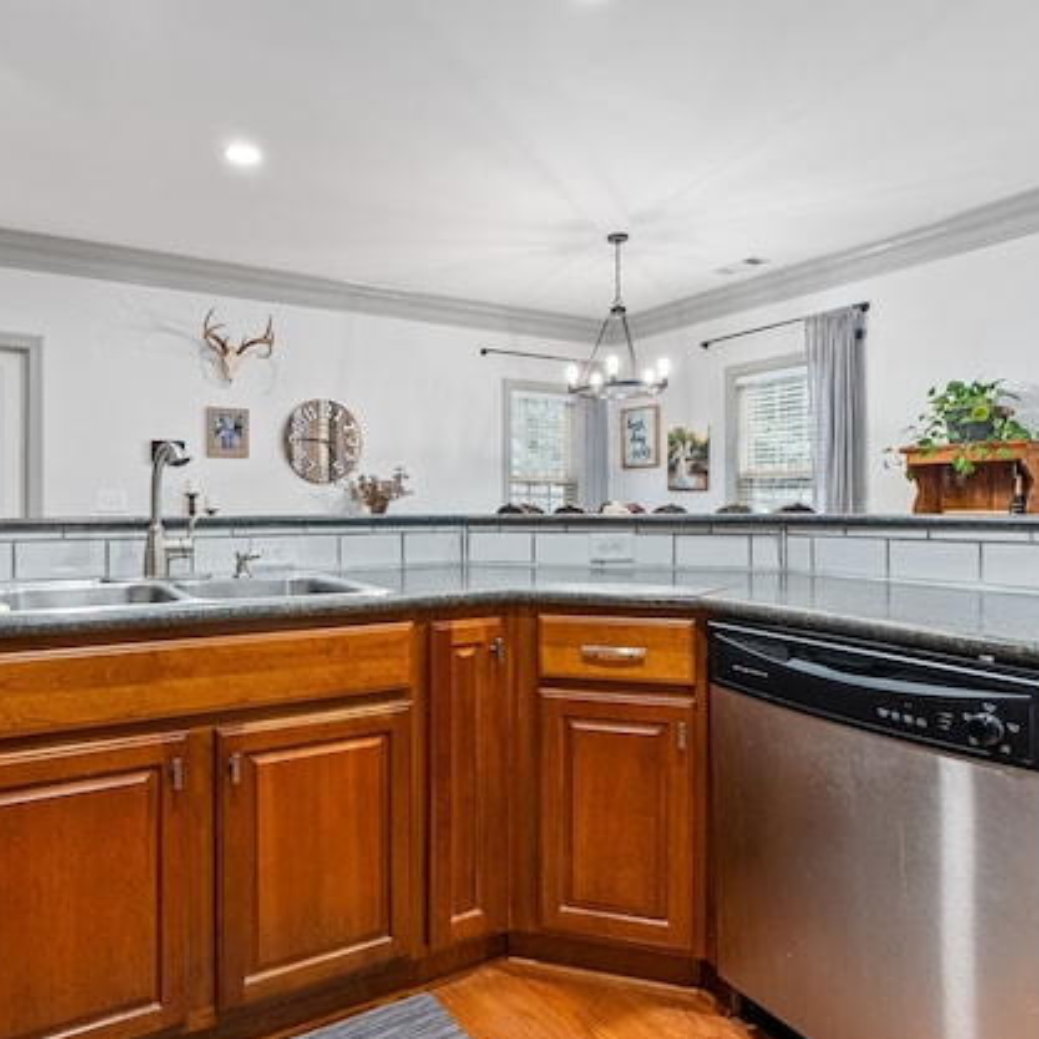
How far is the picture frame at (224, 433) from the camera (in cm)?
473.4
